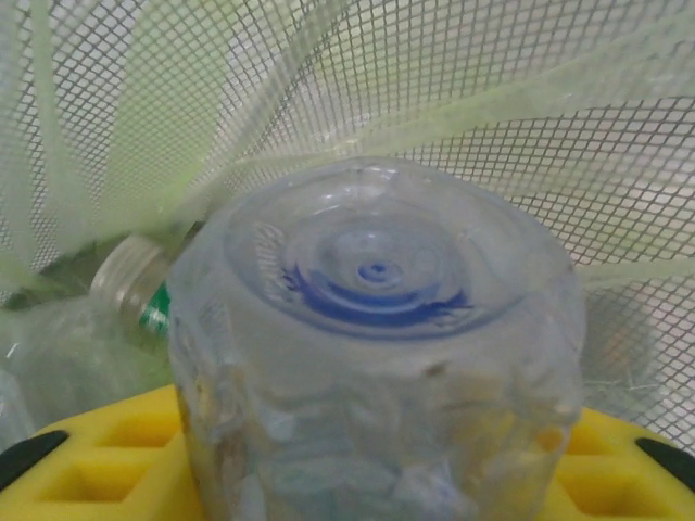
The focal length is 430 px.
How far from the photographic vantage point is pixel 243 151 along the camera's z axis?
16.8 centimetres

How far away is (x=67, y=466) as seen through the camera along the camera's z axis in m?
0.057

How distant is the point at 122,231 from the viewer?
0.688 feet

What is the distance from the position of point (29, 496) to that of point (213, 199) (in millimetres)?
167

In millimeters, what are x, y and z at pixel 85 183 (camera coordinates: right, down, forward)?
(-98, -28, 158)

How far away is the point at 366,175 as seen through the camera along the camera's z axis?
9.9 cm

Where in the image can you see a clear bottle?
(375, 327)

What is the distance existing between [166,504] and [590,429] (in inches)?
2.45

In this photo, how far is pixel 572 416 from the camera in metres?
0.069

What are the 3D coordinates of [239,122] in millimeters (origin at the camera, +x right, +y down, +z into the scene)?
(-38, -48, 150)

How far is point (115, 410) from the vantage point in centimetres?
7.1

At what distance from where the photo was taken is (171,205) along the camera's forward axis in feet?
0.670

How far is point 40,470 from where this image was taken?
0.184 feet

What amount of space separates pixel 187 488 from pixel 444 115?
90 millimetres

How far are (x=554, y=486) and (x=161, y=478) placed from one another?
0.051 meters
